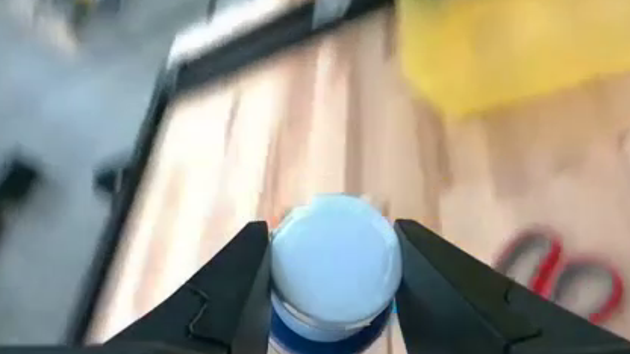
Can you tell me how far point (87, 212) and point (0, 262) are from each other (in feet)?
2.27

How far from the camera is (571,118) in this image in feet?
1.27

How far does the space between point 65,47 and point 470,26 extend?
15.326ft

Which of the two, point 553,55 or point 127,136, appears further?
point 127,136

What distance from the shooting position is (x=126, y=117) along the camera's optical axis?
2921mm

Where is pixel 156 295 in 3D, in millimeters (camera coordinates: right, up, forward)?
(-170, -127, 522)

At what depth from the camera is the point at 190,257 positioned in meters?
0.53

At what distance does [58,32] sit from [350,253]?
525.9cm

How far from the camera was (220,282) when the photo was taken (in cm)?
7.5

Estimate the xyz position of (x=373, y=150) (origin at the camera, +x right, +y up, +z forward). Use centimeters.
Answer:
(5.5, 2.6, 47.6)

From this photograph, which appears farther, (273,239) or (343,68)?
(343,68)

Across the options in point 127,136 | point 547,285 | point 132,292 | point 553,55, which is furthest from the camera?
point 127,136

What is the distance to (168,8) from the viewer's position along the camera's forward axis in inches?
139.21

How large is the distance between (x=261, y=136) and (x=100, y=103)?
9.972ft

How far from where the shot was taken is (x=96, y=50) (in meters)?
3.86

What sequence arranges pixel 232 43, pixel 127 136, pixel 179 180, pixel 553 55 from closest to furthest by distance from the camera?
1. pixel 553 55
2. pixel 179 180
3. pixel 232 43
4. pixel 127 136

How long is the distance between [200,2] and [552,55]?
127.94 inches

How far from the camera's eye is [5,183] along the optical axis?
9.696 feet

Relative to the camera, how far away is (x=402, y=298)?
0.10 m

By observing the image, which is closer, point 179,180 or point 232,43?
point 179,180

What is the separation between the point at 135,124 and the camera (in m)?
2.81

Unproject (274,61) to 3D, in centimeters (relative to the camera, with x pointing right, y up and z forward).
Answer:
(-5.5, 15.8, 65.9)

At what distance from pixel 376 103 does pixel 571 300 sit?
0.868 ft
